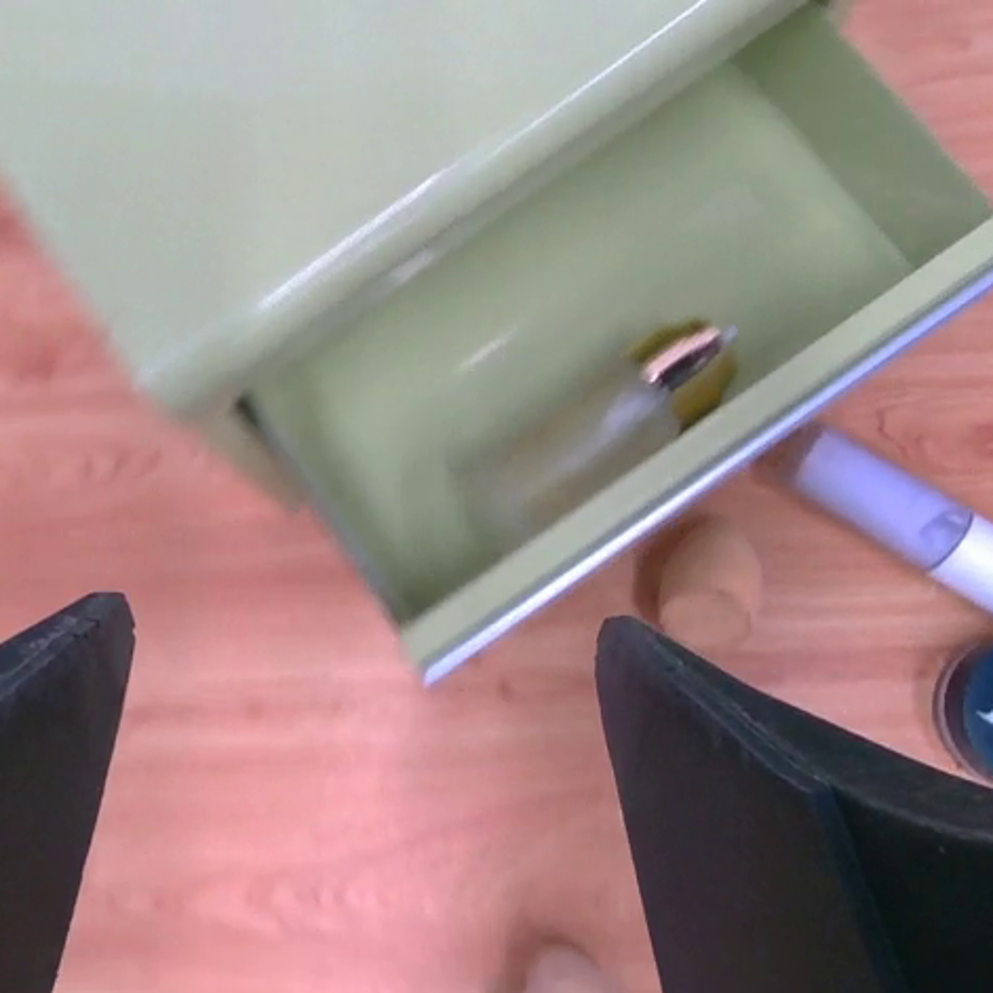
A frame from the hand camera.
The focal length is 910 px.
If the white tube is struck on the side facing away from the bottle at (538, 473), which way does it get knocked from the camera's view, left or right?
a. right b. left
b
Which way should the white tube be pushed to move it toward the nearest side edge of the photo, right or left?
a. left b. right
b
